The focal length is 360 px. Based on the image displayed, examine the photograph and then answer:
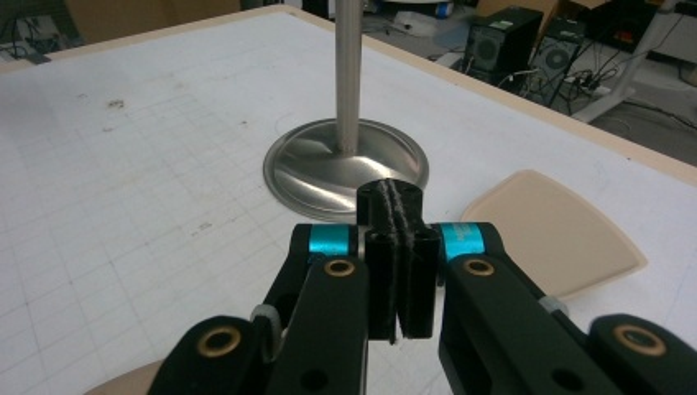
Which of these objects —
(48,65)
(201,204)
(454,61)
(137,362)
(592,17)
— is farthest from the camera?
(592,17)

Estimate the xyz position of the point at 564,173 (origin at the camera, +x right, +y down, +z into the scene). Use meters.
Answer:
(0.194, -0.021, 0.319)

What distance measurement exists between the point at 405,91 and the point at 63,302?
0.38 metres

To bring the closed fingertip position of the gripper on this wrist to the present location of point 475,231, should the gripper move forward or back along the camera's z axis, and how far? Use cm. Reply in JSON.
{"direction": "back", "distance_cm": 3.2}

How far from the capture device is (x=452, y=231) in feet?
0.26

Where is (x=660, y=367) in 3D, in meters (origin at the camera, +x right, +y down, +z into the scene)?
(0.041, 0.022, 0.046)

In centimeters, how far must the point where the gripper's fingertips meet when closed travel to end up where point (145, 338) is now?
17.3

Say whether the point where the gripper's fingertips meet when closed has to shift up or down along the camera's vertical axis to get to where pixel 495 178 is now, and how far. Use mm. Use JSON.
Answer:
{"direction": "up", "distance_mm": 23}

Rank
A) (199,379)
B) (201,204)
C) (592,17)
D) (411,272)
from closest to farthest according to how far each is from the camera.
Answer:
1. (199,379)
2. (411,272)
3. (201,204)
4. (592,17)

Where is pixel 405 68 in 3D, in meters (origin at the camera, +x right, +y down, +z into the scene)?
(0.076, -0.173, 0.480)

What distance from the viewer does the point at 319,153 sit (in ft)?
1.06

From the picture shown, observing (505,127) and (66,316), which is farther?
(505,127)

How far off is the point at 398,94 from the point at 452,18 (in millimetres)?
2646

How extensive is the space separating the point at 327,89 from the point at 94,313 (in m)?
0.32

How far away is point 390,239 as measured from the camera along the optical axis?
0.08 meters

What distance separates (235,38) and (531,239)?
515 millimetres

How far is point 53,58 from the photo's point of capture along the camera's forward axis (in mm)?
529

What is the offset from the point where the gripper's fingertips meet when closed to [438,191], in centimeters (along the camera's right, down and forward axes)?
(6.6, -1.1, 18.8)

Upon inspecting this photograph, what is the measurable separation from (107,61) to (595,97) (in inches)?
77.77

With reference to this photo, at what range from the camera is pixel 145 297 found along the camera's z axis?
0.22m

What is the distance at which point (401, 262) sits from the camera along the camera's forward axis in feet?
0.25

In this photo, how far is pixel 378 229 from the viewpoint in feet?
0.26

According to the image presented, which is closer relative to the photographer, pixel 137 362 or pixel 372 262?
pixel 372 262

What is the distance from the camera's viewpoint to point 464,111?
39.8 centimetres

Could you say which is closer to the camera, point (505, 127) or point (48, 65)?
point (505, 127)

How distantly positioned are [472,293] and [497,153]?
12.21 inches

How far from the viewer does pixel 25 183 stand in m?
0.30
